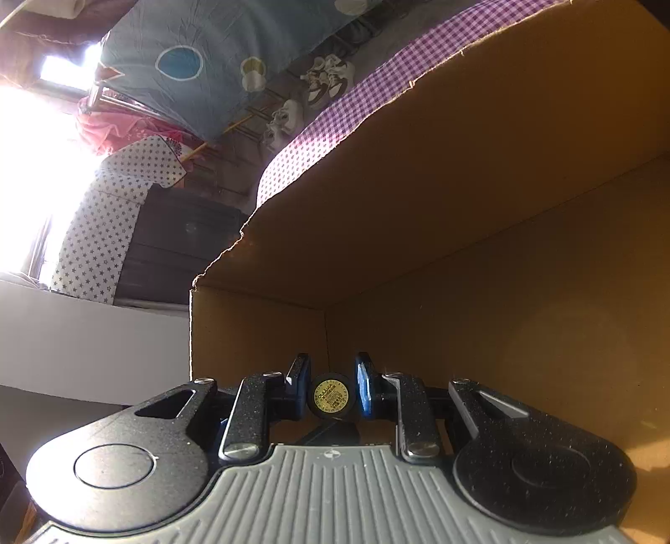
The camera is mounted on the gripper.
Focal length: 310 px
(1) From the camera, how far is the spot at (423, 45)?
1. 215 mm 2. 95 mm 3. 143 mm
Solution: 1. 215 mm
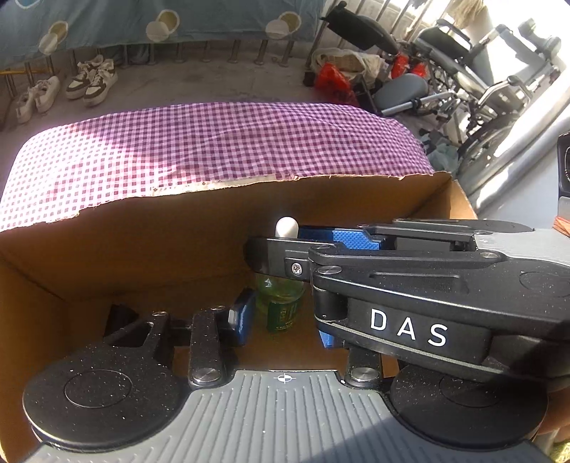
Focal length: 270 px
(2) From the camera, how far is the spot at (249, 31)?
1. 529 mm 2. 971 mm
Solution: 2. 971 mm
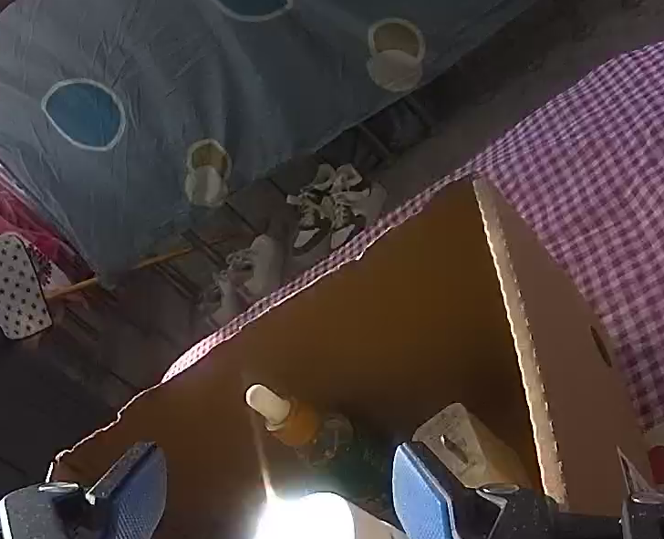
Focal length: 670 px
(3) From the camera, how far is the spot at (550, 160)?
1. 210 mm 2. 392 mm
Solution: 2. 392 mm
